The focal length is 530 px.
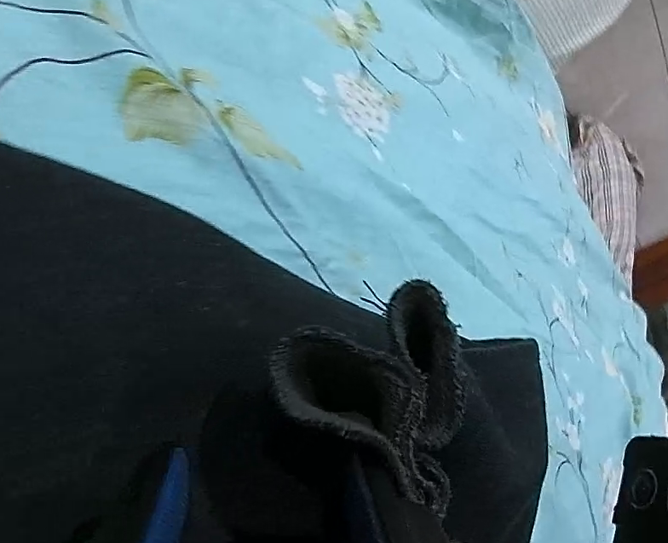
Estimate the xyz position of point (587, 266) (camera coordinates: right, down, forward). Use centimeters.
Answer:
(29.7, -1.2, 56.4)

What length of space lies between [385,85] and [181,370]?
0.28 metres

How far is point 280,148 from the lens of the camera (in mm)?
220

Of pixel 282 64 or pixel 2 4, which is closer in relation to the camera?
pixel 2 4

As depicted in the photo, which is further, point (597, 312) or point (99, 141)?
point (597, 312)

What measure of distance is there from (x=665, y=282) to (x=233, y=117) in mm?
2143

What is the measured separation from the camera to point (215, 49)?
22.0 centimetres

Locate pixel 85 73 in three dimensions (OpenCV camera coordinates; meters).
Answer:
(-0.081, -0.069, 0.154)

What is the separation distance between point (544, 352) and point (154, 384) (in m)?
0.31

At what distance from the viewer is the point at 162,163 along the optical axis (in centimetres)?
16.7

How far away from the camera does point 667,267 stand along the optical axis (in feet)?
5.88

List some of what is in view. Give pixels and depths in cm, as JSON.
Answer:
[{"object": "ragged cuff", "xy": [363, 382], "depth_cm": 11.6}, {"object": "turquoise flowered bedspread", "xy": [22, 7], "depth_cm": 14.2}]

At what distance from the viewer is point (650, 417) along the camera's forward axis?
56.9cm

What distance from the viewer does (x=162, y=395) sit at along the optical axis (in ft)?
0.37

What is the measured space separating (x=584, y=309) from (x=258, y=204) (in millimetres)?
415

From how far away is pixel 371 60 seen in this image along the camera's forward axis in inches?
13.68

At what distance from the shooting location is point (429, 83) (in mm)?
399

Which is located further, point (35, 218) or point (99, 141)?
point (99, 141)
